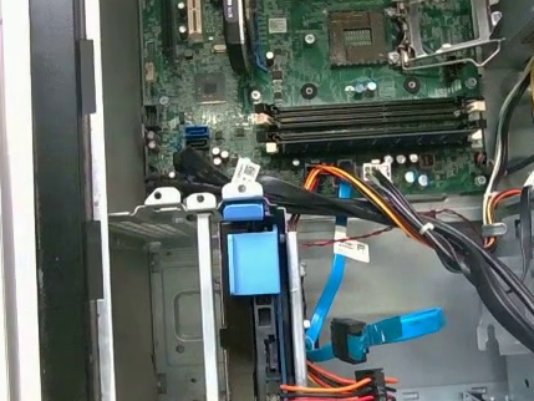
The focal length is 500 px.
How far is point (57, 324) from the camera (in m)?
0.191
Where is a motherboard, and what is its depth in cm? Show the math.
Location: (300, 52)
Endpoints: (143, 64), (478, 64)
Size in pixels = 478 - 143 = 335 px
True size ≈ 24.1 cm
Depth = focal length * true size / size in pixels = 500 * 24.1 / 335 = 36.0 cm
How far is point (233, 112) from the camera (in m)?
0.356
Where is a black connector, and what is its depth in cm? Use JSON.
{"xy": [375, 389], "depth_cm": 21.4}
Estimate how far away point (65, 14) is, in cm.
19.9
